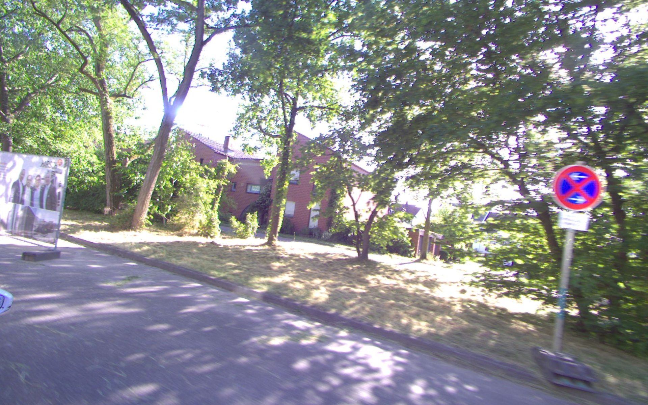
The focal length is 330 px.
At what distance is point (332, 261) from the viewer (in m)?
11.9

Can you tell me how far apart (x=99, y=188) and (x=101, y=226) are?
5632mm

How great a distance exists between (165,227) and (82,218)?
312 centimetres

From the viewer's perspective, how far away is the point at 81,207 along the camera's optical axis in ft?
57.0

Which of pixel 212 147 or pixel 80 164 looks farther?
pixel 212 147

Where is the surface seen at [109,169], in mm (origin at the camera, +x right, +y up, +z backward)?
(-9860, 1828, -15231)

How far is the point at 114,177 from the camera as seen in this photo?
15.3 metres

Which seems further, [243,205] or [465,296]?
[243,205]

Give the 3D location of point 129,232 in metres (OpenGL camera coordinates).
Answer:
(-6.51, -0.67, -11.04)

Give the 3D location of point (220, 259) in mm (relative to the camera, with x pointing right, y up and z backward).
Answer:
(-2944, -1292, -9377)

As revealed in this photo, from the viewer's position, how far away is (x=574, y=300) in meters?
6.60

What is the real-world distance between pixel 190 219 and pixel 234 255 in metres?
4.95

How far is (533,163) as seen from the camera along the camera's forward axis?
671 centimetres

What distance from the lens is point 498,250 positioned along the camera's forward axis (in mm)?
8003

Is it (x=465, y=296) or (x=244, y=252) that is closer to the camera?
(x=465, y=296)

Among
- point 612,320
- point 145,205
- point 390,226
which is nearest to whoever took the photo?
point 612,320

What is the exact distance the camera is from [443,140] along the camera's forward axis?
18.7 feet

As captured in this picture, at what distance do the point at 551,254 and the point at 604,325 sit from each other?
2125 mm

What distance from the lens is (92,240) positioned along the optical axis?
30.4ft

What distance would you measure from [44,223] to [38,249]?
1.05 metres

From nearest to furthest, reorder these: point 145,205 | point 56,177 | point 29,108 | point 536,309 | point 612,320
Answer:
point 612,320, point 56,177, point 536,309, point 145,205, point 29,108

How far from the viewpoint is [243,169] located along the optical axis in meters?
31.5

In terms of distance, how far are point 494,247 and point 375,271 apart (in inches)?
148
